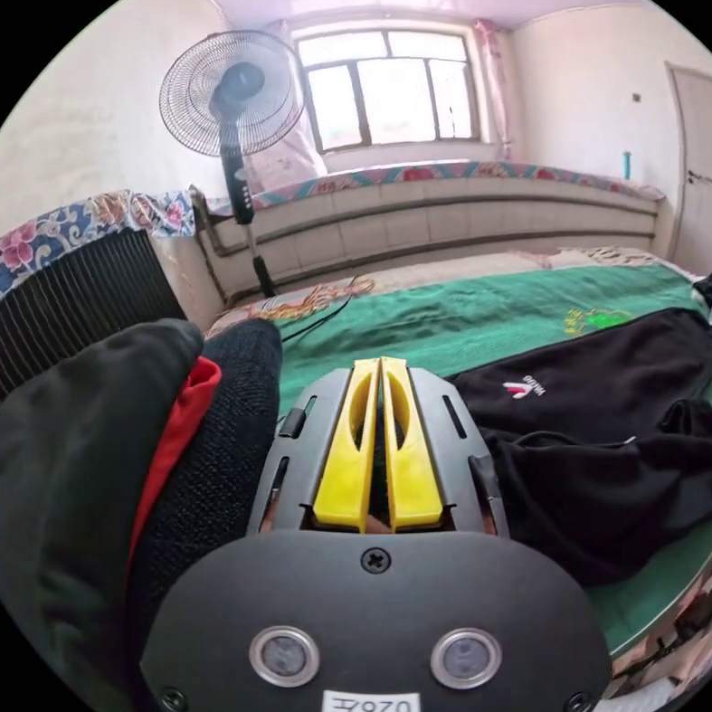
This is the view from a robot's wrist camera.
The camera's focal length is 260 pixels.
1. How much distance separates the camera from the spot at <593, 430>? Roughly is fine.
It's roughly 0.28 m from the lens.
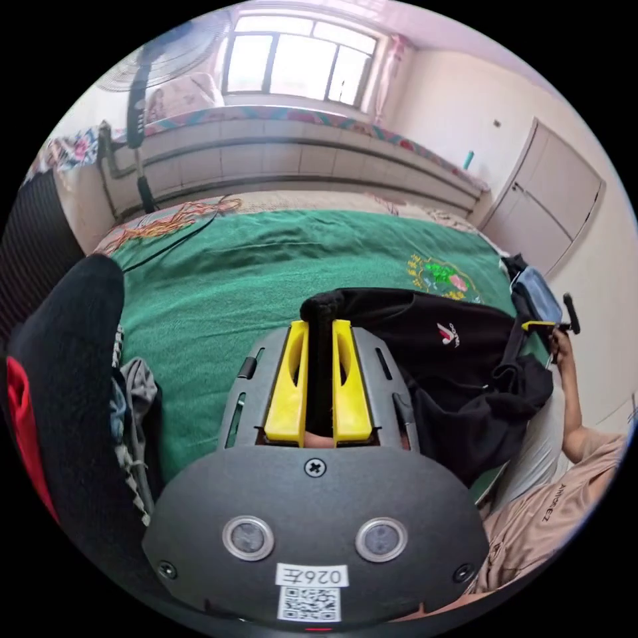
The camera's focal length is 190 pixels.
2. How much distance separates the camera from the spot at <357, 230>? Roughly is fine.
It's roughly 0.55 m from the lens.
